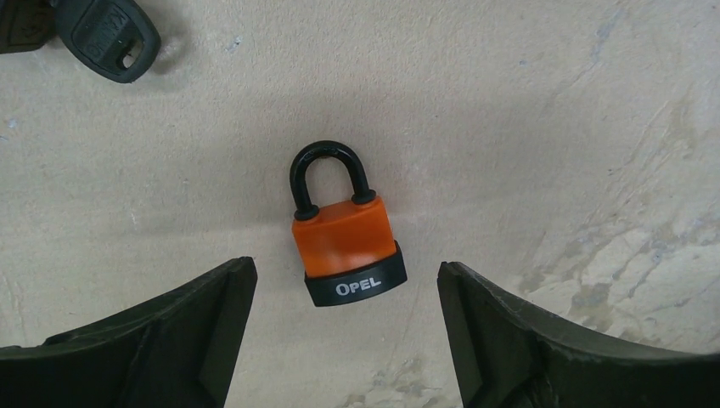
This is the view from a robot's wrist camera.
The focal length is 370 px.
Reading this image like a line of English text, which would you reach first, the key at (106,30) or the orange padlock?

The key

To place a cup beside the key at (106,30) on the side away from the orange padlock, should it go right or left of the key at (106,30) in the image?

Left

